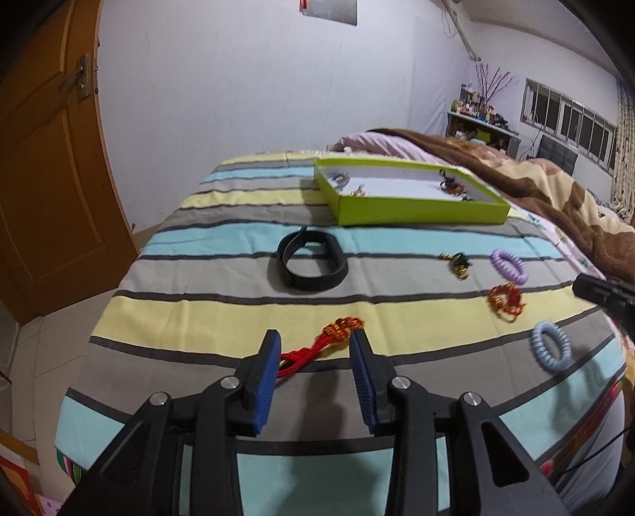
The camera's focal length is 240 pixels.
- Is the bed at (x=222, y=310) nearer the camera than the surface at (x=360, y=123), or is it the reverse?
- Looking at the bed at (x=222, y=310) and the surface at (x=360, y=123), what sits nearer the lens is the bed at (x=222, y=310).
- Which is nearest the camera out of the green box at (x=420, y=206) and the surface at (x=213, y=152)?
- When the green box at (x=420, y=206) and the surface at (x=213, y=152) are compared by distance to the camera, the closer is the green box at (x=420, y=206).
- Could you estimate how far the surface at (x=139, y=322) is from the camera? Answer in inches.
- The surface at (x=139, y=322) lies at roughly 5.9 inches from the camera.
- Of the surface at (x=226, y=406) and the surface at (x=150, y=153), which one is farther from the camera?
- Comparing the surface at (x=150, y=153) with the surface at (x=226, y=406), the object at greater depth is the surface at (x=150, y=153).
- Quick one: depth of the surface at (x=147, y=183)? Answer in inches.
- The surface at (x=147, y=183) lies at roughly 38.4 inches from the camera.
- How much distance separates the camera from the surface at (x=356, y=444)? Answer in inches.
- In camera coordinates, the surface at (x=356, y=444) has a depth of 3.9 inches.
